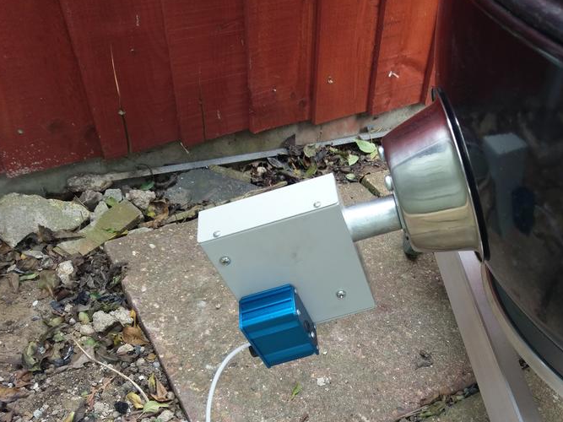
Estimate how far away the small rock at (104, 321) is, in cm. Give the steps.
Endpoints: (92, 322), (117, 322)
Actual span ≈ 3.1 cm
Span in the image = 117 − 92 = 25 px
Focal length ≈ 570 px
Depth = focal length × actual span ÷ span in the image = 570 × 3.1 ÷ 25 = 70.7 cm
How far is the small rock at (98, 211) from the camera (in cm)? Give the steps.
Endpoints: (106, 203), (90, 221)
Actual span ≈ 3.8 cm
Span in the image = √((106 − 90)² + (221 − 203)²) = 24 px
Depth = focal length × actual span ÷ span in the image = 570 × 3.8 ÷ 24 = 90.2 cm
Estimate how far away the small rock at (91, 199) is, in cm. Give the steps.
Endpoints: (101, 192), (88, 209)
Actual span ≈ 3.4 cm
Span in the image = √((101 − 88)² + (209 − 192)²) = 21 px
Depth = focal length × actual span ÷ span in the image = 570 × 3.4 ÷ 21 = 92.3 cm
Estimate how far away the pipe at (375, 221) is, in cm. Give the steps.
Endpoints: (346, 225), (397, 212)
Actual span ≈ 3.7 cm
Span in the image = √((397 − 346)² + (225 − 212)²) = 53 px
Depth = focal length × actual span ÷ span in the image = 570 × 3.7 ÷ 53 = 39.8 cm
